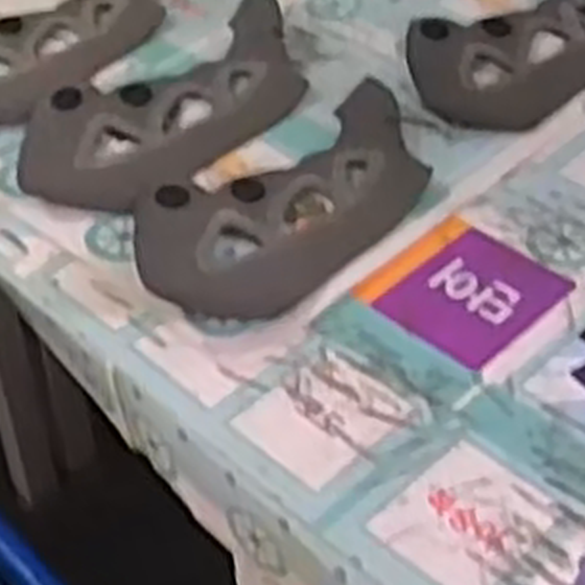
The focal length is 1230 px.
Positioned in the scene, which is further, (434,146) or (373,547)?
(434,146)

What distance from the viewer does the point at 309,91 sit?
0.788 m

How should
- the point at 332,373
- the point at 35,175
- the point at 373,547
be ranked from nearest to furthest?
the point at 373,547
the point at 332,373
the point at 35,175

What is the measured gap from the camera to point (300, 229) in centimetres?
68.5

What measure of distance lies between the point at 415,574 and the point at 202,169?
30.2 cm

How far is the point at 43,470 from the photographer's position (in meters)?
1.504

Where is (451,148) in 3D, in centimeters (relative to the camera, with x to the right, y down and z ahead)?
(9.6, -8.7, 73.8)

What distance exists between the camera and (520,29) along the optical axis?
824 millimetres

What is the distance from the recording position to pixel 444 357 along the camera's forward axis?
610mm

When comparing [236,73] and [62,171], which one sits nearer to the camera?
[62,171]

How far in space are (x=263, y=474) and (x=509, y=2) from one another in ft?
1.453

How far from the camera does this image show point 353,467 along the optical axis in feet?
1.858

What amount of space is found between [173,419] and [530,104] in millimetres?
321

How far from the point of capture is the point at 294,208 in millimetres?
702

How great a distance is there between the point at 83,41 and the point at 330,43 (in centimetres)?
16.9

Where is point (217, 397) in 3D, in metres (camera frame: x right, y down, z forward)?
(-0.036, 0.050, 0.600)

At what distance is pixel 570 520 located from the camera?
53.9 cm

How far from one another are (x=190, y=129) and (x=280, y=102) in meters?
0.062

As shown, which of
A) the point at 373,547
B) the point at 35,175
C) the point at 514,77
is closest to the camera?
the point at 373,547

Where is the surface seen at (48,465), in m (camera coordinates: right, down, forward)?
(-0.289, 0.204, 1.503)

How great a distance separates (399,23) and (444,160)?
159mm

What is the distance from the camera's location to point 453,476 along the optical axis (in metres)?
0.560

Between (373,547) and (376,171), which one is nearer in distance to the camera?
(373,547)
